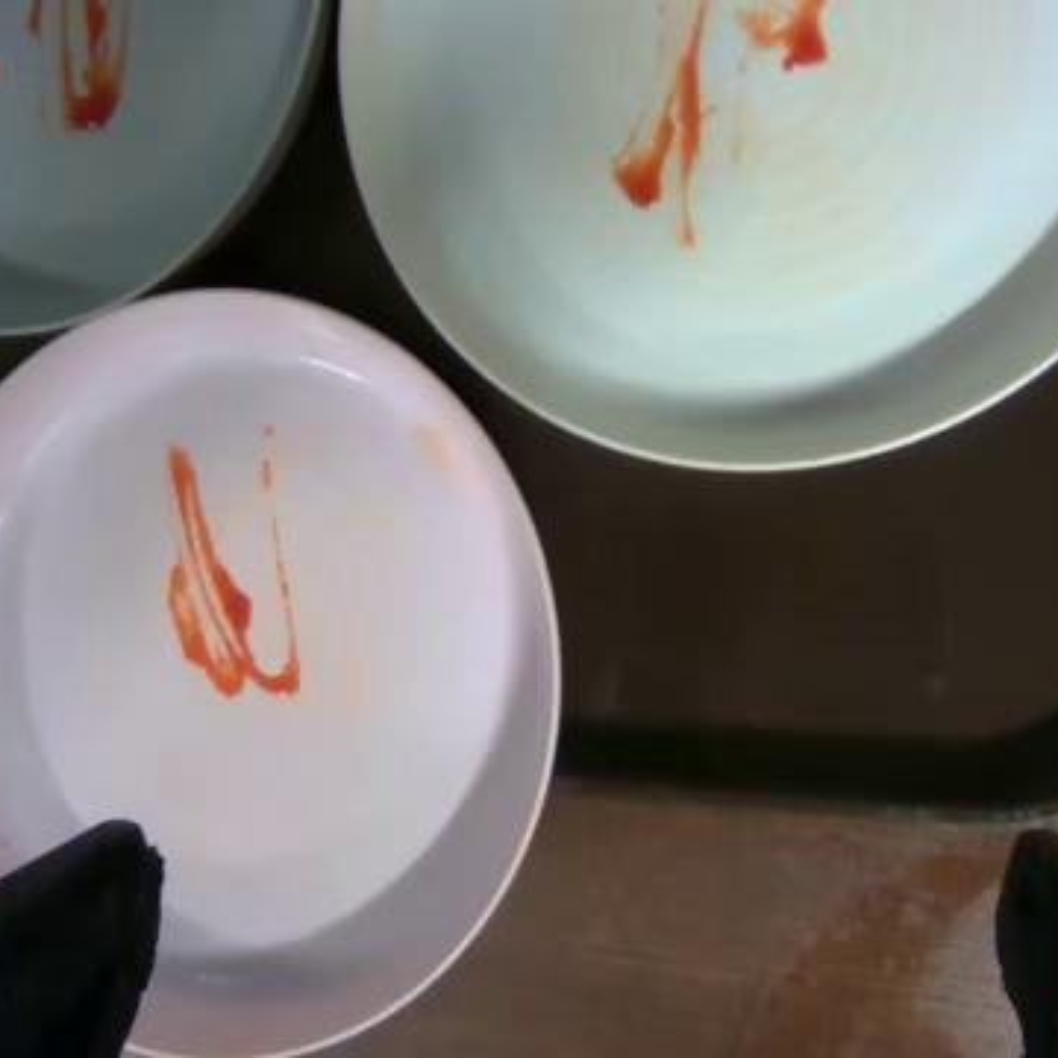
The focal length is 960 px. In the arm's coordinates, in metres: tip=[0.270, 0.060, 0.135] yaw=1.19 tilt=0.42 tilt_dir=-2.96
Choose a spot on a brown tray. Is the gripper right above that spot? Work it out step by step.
Brown tray: pixel (877, 648)
Going straight down, the gripper lands at: (710, 624)
Offset right in the image ≈ 0.039 m
Offset up in the image ≈ -0.004 m
Image right, in the arm's axes = (cos(yaw), sin(yaw)) = (cos(1.19), sin(1.19)) = (0.372, 0.928)
Image up, in the arm's axes = (-sin(yaw), cos(yaw)) = (-0.928, 0.372)
Move = offset right × image right + offset up × image up = 0.039 × (0.372, 0.928) + (-0.004) × (-0.928, 0.372) = (0.018, 0.035) m
New position = tip + move = (0.270, 0.060) + (0.018, 0.035) = (0.288, 0.095) m
Distance to move = √(0.018² + 0.035²) = 0.039 m
Lined up (within 0.02 m)? 0.039 ≥ 0.02, so no
